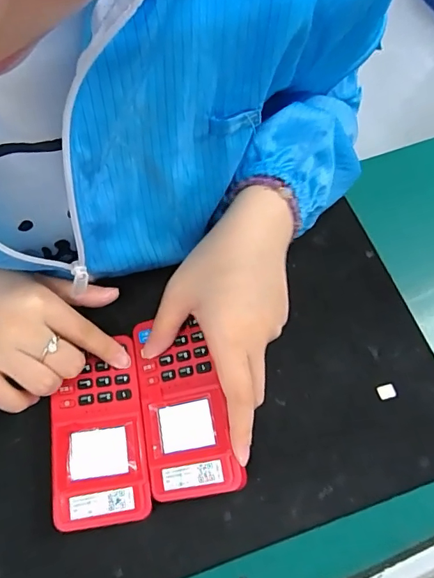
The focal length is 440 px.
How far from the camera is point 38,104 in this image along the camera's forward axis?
0.206 metres

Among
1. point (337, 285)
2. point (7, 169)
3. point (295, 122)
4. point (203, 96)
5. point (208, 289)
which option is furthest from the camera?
point (337, 285)

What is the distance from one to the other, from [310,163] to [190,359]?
0.160 meters

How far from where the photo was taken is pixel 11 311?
0.883 ft

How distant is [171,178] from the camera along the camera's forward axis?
0.288 m

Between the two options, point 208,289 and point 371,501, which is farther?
point 371,501

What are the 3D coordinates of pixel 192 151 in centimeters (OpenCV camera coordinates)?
(-1.7, -9.0, 28.5)

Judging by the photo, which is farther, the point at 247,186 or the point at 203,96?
the point at 247,186

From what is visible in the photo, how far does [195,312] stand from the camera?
29.6 centimetres

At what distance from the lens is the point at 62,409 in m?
0.297

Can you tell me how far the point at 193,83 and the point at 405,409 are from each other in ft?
0.897

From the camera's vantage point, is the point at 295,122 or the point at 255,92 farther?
the point at 295,122

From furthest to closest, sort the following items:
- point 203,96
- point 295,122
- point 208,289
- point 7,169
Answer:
1. point 295,122
2. point 208,289
3. point 203,96
4. point 7,169

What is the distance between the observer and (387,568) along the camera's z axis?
1.026 ft

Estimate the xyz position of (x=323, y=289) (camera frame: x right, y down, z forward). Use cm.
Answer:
(8.5, -0.1, 37.5)

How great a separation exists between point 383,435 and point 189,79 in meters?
0.275

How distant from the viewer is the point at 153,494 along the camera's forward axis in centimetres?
28.4

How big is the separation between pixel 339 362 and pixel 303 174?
14.5 cm

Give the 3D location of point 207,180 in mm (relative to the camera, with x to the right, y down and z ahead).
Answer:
(-8, -76, 305)

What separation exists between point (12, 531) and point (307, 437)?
0.208 metres

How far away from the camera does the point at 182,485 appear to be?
282mm

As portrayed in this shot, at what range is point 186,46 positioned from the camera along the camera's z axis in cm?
22.9
